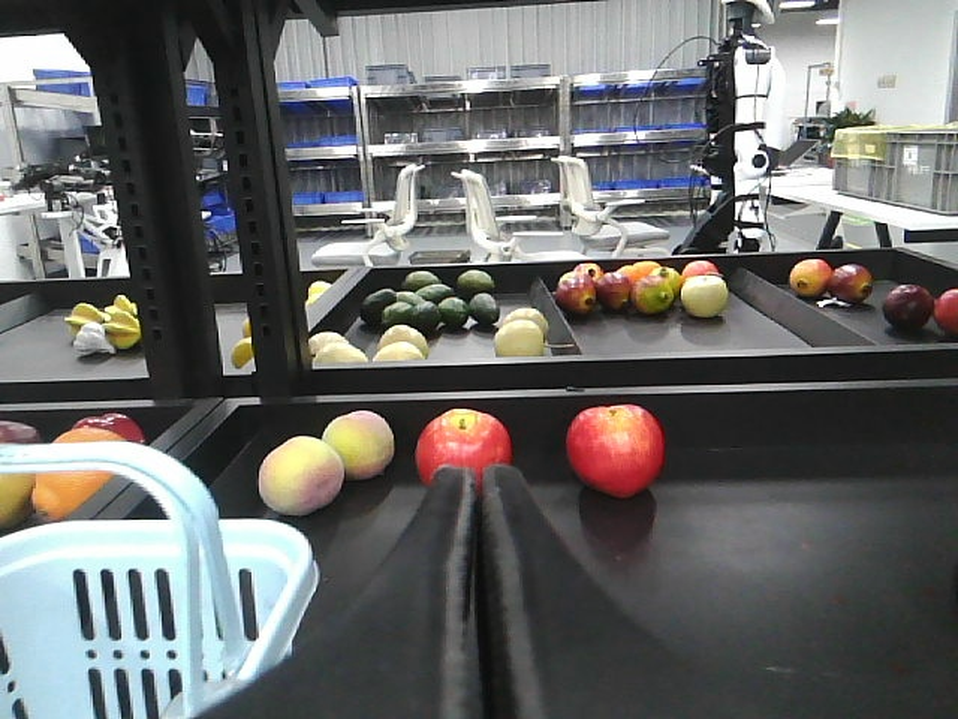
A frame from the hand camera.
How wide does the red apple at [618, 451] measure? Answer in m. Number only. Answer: 0.095
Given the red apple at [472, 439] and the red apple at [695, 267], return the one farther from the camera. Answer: red apple at [695, 267]
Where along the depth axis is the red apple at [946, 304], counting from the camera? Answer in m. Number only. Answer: 1.170
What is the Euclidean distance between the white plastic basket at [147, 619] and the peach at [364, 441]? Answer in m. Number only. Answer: 0.371
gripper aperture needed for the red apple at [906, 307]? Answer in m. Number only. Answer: 0.073
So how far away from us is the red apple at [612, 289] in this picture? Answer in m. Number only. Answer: 1.443
